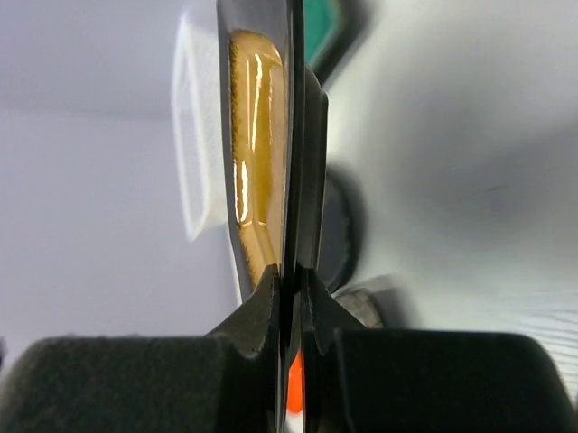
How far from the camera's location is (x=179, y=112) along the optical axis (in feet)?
2.562

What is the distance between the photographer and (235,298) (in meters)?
0.871

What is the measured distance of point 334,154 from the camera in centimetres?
39.7

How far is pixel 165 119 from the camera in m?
0.889

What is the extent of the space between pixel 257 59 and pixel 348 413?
20.8 centimetres

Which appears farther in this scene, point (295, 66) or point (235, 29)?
point (235, 29)

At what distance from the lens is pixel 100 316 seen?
76.3 centimetres

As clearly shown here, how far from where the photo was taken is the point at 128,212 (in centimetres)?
82.0

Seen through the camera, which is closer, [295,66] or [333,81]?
[295,66]

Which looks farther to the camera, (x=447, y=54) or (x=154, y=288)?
(x=154, y=288)

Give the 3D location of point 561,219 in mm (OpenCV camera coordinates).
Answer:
(139, 0, 182)

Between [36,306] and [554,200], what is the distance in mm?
880

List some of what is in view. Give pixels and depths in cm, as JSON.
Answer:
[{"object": "plate", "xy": [257, 135], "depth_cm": 23.5}]

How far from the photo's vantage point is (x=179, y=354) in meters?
0.033

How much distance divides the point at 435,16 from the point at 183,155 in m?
0.623

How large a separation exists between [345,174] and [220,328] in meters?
0.311

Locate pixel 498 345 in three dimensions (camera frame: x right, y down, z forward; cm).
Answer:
(2.0, 1.2, 3.4)

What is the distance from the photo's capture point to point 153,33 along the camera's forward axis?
25.17 inches
